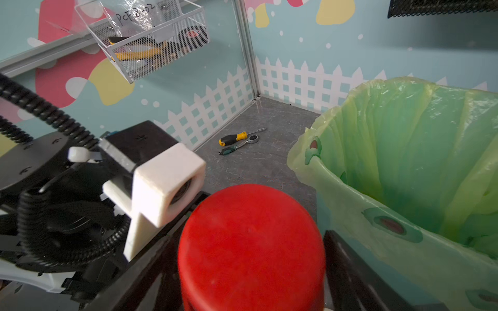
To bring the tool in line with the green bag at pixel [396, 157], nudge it right.
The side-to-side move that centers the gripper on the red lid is 2 mm to the right.
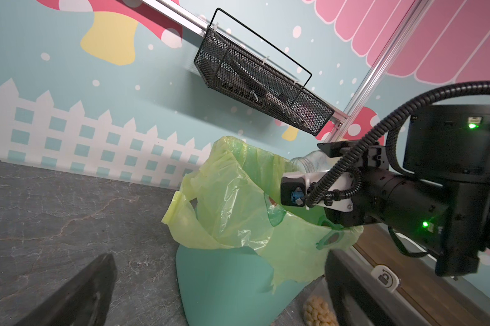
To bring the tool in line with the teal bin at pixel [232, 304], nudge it right.
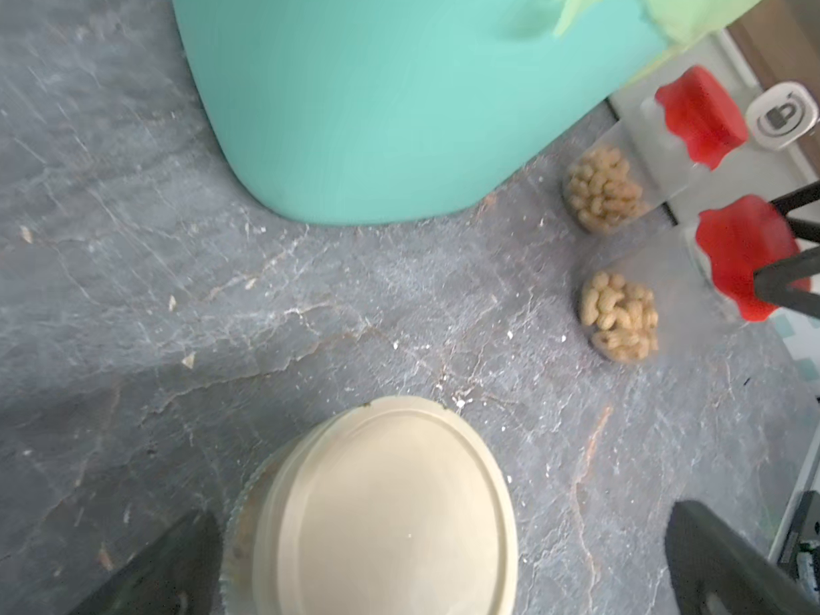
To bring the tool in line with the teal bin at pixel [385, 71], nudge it left.
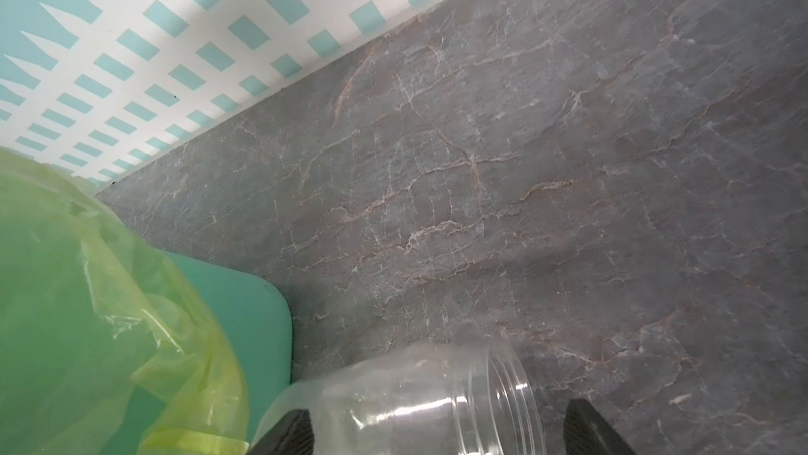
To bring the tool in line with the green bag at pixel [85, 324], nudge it left.
